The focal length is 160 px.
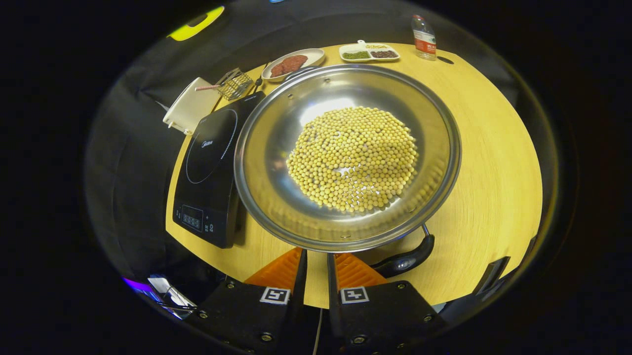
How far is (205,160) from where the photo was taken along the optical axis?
281mm

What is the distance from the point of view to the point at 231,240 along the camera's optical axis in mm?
218

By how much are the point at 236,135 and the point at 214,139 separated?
0.264 feet

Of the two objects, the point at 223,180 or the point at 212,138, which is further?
the point at 212,138

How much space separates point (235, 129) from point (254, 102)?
7.9 centimetres

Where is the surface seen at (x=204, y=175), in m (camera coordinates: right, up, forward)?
(-0.231, 0.014, 0.267)

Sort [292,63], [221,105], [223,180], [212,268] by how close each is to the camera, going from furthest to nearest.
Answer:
[212,268] → [221,105] → [292,63] → [223,180]

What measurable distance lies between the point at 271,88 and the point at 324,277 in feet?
1.710

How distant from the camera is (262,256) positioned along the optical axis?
22.5cm

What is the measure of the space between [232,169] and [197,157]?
0.161 metres

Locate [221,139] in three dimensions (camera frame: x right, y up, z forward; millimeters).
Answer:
(-200, 100, 279)

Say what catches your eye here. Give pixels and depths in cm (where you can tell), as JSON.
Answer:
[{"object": "handle", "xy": [407, 259]}, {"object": "induction cooktop", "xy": [207, 162], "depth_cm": 27.5}]

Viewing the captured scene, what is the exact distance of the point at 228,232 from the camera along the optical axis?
21.5 centimetres

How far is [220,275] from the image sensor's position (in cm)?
65.2

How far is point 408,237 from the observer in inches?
6.61

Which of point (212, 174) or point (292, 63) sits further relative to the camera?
point (292, 63)

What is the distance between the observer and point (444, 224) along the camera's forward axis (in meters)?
0.154

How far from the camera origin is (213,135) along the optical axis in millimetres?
296
